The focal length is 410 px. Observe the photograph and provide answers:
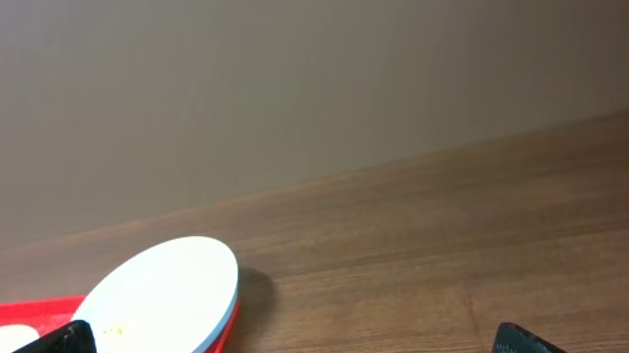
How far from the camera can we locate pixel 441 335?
12.30 inches

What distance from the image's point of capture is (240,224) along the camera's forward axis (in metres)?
0.563

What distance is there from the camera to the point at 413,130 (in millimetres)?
598

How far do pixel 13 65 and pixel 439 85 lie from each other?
60.8cm

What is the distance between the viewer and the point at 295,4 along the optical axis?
0.535m

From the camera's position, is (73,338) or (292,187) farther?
(292,187)

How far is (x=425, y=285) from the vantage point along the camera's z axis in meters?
0.367

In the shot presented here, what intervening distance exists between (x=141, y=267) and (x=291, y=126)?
0.922 ft

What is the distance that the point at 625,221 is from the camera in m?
0.378

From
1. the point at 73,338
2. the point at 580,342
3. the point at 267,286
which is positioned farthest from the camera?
the point at 267,286

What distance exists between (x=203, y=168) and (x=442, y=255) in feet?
1.278

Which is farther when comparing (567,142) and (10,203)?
(10,203)

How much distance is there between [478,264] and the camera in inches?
14.76

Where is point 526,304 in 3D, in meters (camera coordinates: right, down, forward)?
(0.163, 0.098, 0.321)

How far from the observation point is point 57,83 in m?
0.588

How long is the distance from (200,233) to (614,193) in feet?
1.593

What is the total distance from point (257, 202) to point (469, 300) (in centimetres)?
35.3

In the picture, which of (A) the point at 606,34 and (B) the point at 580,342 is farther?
(A) the point at 606,34

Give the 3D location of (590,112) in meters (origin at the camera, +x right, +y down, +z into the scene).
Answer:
(0.374, -0.087, 0.579)

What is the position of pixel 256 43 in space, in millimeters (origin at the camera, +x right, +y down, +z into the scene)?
(-79, -178, 556)

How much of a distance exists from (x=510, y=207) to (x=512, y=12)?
0.844 ft

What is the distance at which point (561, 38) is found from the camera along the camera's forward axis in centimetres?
54.2

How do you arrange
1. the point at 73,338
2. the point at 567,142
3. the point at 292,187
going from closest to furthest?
the point at 73,338
the point at 567,142
the point at 292,187
